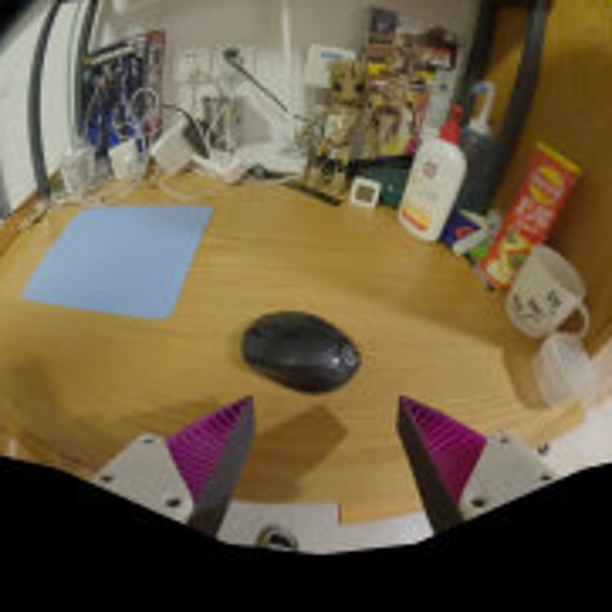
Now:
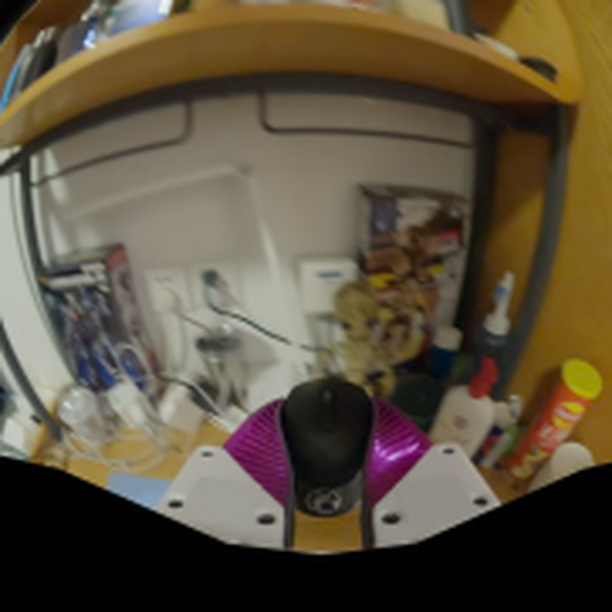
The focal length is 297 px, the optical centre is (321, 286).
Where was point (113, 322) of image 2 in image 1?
[137, 82]
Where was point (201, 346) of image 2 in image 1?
[206, 100]
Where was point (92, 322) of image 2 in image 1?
[118, 85]
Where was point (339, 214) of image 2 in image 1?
[350, 23]
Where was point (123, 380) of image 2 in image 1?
[127, 139]
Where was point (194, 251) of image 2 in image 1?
[222, 35]
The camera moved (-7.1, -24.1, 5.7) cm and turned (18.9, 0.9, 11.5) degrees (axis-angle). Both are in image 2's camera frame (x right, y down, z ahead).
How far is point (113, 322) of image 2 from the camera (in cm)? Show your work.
In image 1: (137, 82)
Lens distortion: too large to triangulate
Depth ≈ 41.3 cm
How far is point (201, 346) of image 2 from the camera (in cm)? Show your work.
In image 1: (206, 100)
Lens distortion: too large to triangulate
Depth ≈ 46.7 cm
